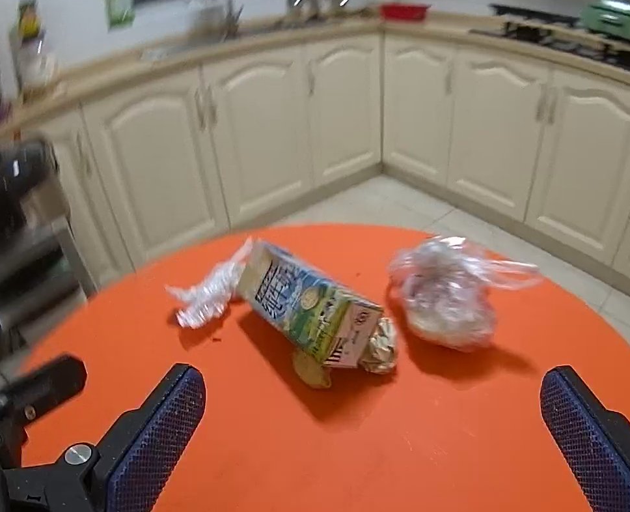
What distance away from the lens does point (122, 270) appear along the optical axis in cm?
139.8

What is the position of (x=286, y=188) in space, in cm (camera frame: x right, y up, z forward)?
(-12.9, 29.2, 173.2)

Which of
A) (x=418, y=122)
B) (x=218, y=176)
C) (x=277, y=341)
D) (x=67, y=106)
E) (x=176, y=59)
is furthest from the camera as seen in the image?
(x=418, y=122)

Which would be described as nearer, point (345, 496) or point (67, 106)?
point (345, 496)

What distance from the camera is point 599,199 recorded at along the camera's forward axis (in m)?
1.144

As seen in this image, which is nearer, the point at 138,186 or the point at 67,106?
the point at 67,106

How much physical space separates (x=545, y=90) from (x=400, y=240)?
1.152 meters

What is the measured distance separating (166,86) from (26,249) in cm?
84.0

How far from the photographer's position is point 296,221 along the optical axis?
178.9 cm

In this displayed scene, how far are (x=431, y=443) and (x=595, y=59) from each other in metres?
1.345

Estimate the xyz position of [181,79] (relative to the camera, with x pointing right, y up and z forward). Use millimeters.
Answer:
(-473, 595, 1231)

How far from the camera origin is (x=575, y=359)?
0.847 feet

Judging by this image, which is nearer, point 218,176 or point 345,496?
point 345,496

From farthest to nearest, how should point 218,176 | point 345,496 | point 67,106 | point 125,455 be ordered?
point 218,176 → point 67,106 → point 345,496 → point 125,455

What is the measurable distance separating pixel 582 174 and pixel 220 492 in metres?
1.440

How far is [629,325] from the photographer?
3.537 feet

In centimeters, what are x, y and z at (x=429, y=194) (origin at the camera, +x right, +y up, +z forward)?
(54.1, 29.6, 184.9)

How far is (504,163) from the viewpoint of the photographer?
1.427m

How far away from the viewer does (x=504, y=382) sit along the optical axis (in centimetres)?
25.5

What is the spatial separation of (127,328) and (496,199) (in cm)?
153.7

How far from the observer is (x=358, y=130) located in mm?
1819

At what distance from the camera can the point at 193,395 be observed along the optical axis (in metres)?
0.102

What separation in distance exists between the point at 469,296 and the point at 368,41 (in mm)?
1664
